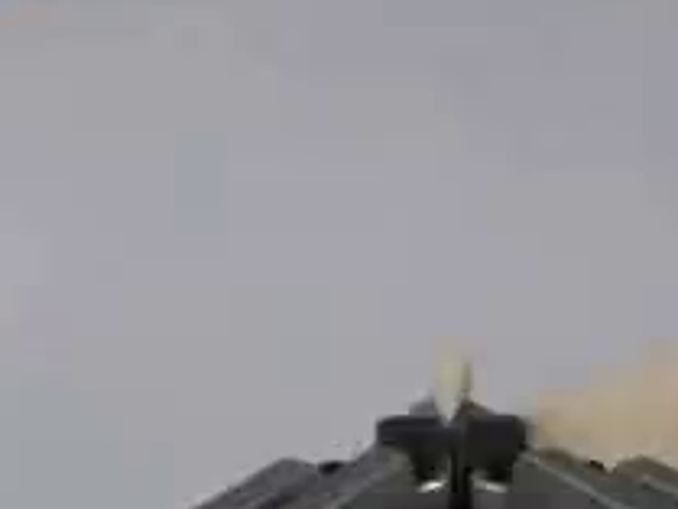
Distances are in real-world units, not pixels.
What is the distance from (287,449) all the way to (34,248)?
142mm

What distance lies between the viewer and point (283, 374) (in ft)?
1.07

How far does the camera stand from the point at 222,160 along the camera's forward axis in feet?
1.40

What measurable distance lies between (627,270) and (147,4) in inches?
12.42

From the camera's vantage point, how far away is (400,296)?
349 millimetres

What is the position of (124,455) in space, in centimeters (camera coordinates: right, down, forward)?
(-5.9, 5.5, 30.6)

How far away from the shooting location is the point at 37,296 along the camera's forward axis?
1.201 feet

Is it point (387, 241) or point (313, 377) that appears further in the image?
point (387, 241)

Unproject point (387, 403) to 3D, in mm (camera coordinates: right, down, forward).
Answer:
(14, 42, 311)

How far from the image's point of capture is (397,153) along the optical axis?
0.42 meters

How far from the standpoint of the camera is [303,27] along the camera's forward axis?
517 millimetres

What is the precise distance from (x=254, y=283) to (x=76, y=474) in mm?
89

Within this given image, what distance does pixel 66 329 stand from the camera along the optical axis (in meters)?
0.35

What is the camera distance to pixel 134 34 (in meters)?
0.53

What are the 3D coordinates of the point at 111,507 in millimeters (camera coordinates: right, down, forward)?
(-60, 66, 291)

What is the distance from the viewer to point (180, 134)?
0.45m

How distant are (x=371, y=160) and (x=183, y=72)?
120 mm

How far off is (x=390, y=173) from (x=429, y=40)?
11.2cm

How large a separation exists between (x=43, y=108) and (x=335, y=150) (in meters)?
0.14
